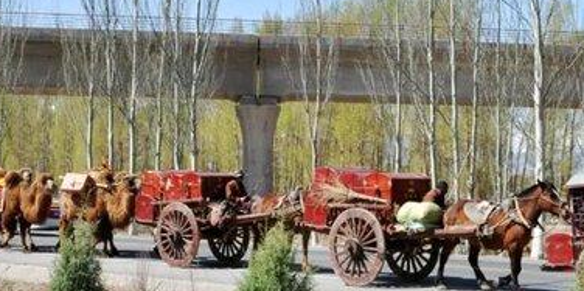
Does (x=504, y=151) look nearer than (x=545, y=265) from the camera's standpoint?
No

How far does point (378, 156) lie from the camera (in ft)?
194

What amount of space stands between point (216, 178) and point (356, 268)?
4381 millimetres

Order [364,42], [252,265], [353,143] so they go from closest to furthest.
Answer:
[252,265]
[364,42]
[353,143]

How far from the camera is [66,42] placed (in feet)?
151

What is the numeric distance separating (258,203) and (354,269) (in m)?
3.65

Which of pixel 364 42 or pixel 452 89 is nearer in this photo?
pixel 452 89

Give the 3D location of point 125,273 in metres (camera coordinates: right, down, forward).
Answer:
(-2.55, 1.95, 20.10)

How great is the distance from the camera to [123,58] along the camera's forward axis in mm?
45329

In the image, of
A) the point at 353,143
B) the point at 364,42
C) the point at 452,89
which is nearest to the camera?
the point at 452,89

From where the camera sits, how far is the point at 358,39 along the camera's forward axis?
149ft

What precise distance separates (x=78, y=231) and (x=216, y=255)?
180 inches

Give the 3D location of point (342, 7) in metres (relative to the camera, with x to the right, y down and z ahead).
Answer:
(2.17, -5.95, 55.68)

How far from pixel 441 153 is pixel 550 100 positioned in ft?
29.9

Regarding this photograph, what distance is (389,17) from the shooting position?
148 feet

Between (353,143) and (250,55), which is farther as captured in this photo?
(353,143)

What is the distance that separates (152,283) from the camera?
18993mm

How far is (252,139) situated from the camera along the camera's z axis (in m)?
46.0

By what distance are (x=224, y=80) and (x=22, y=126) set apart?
30.8 meters

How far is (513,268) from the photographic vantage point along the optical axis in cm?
1731

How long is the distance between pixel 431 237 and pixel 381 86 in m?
29.0

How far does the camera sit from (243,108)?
46.4m

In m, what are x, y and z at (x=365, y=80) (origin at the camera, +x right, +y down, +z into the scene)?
(2.67, -2.36, 46.81)
